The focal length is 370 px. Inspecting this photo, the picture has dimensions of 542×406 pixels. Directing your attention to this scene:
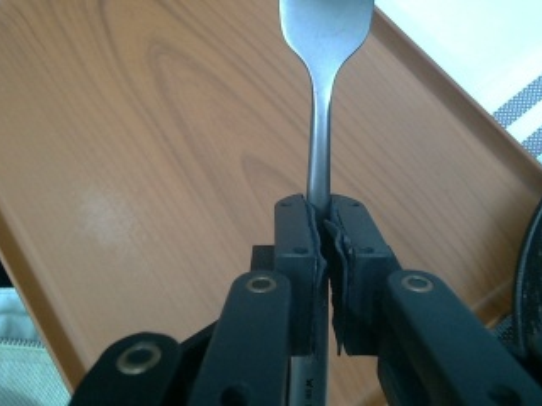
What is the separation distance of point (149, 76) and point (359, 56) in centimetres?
13.6

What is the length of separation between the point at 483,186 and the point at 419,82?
7.1 cm

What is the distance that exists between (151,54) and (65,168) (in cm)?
9.3

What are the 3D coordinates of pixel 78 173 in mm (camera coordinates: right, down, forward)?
(-121, -19, 237)

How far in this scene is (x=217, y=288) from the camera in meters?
0.208

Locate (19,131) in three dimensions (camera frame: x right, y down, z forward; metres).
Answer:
(-0.168, -0.048, 0.250)

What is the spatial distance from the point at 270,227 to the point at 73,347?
0.130 m

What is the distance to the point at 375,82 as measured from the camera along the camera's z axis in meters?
0.220

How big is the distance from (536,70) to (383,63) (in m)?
0.087

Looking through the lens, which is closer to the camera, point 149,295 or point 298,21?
point 298,21

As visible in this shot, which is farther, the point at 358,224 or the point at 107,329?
the point at 107,329

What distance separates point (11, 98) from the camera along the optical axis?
0.257 metres

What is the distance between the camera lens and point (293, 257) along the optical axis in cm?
7.8

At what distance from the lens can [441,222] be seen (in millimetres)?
197

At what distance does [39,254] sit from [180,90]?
0.437 feet

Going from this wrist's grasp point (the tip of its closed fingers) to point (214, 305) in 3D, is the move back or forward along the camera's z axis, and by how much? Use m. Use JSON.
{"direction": "forward", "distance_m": 0.094}

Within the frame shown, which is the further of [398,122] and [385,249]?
[398,122]

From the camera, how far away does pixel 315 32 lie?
100mm

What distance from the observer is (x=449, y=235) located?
0.195 metres

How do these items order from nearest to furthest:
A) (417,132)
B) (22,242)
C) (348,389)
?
(348,389)
(417,132)
(22,242)

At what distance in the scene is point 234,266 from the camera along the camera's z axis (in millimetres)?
209

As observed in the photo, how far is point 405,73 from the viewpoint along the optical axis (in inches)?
8.56

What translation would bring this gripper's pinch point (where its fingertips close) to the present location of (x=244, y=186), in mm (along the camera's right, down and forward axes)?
(-28, -16, 107)

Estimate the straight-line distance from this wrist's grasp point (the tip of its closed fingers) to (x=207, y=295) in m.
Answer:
0.117

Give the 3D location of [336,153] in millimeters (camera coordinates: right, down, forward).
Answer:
(38, -29, 214)

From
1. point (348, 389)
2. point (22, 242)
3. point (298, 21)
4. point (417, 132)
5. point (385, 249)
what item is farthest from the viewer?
point (22, 242)

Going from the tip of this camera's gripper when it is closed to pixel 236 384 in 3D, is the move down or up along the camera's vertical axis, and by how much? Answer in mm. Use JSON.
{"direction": "down", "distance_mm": 18}
